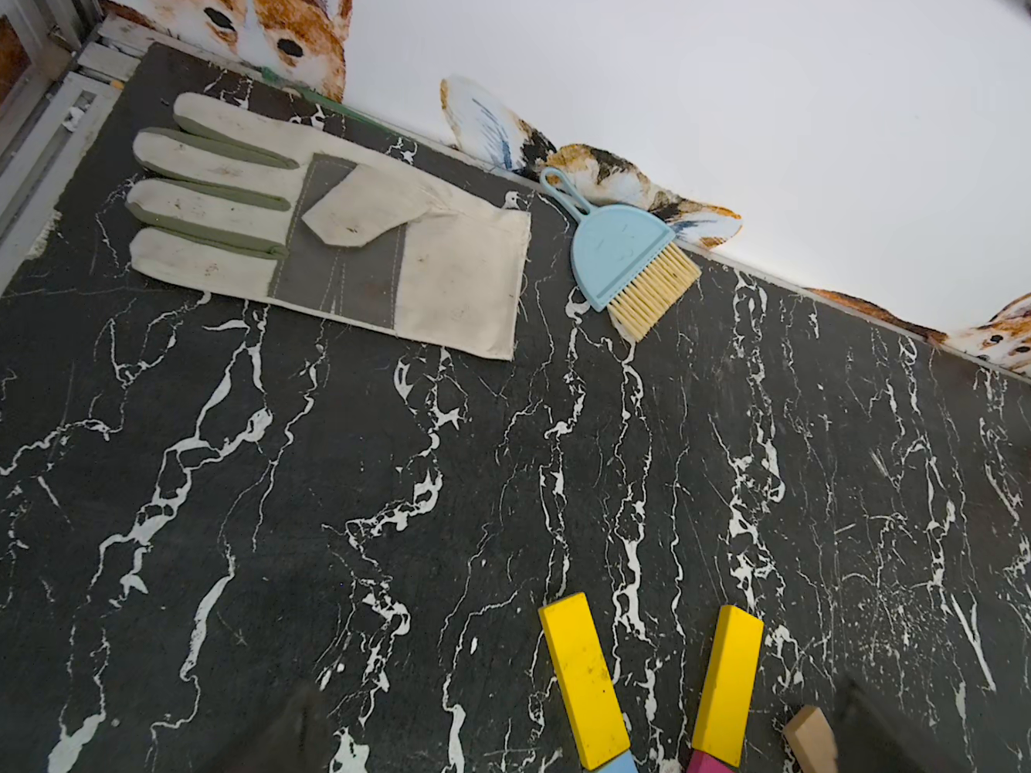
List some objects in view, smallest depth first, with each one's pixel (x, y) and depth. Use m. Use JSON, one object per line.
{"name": "yellow block", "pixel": [601, 734], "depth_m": 0.310}
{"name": "white gray glove", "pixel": [246, 205], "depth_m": 0.339}
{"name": "yellow block", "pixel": [723, 715], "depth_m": 0.341}
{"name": "blue brush", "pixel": [626, 260], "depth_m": 0.449}

